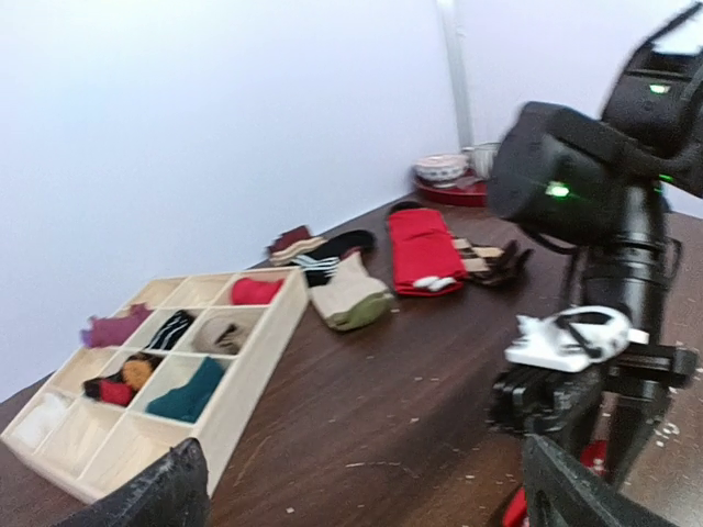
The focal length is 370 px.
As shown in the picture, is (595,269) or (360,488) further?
(360,488)

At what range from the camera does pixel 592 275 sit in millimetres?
190

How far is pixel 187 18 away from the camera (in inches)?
17.07

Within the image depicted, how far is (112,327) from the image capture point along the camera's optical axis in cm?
38.1

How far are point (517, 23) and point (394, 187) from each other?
0.480 metres

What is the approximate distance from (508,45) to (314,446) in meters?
0.863

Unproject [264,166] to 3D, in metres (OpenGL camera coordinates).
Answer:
(-0.166, 0.184, -0.596)

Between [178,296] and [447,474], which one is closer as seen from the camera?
[447,474]

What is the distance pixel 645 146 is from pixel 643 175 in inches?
1.08

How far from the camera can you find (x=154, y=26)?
408 mm

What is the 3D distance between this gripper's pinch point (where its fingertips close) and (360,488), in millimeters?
175

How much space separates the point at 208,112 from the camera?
50.8 centimetres

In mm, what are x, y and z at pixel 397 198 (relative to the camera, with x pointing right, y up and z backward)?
(78, 169, -806)

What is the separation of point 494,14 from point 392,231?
596mm

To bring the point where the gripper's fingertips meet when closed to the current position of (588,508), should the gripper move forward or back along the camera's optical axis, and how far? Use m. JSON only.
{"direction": "back", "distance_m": 0.036}

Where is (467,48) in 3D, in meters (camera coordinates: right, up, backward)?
(0.262, 0.560, -0.776)

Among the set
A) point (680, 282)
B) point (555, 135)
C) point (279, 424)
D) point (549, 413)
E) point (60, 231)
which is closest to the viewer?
point (549, 413)

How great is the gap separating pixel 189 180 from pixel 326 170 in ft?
0.852

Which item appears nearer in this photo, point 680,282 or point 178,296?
point 680,282

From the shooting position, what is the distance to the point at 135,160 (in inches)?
18.11

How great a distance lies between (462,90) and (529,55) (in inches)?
8.17

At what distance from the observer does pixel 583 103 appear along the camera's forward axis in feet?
2.039

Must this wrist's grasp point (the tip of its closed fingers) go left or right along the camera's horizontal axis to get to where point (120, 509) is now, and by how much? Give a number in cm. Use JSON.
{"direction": "left", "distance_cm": 5.1}

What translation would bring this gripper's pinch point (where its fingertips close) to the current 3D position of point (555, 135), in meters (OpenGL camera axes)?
(0.093, 0.120, -0.061)

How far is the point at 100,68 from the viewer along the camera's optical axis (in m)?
0.381

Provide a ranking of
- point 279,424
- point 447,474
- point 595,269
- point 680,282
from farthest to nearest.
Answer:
point 680,282
point 279,424
point 447,474
point 595,269

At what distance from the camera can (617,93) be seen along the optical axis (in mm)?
183
